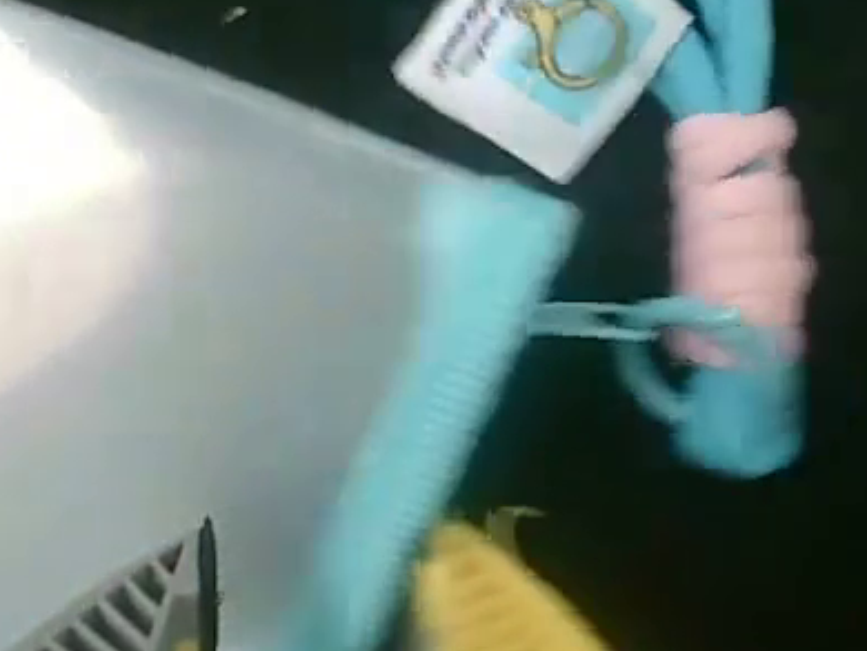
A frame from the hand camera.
[request] In a horizontally flipped copy of this photo, is the small paper tag at (554, 32) to the right or left of the pink knot?
[reply] Right.
[request] If paint floods the photo upward from the bottom, does the small paper tag at (554, 32) stay clear of it longer than the pink knot?
[reply] Yes.
[request] If a level laser beam moves downward across the image from its top, which of the pink knot or the small paper tag at (554, 32) does it cross first?
[reply] The small paper tag.
[request] If the arm picks up objects in order from the right of the image to the left, which does it grab first, the small paper tag at (554, 32) or the pink knot?
[reply] The pink knot.
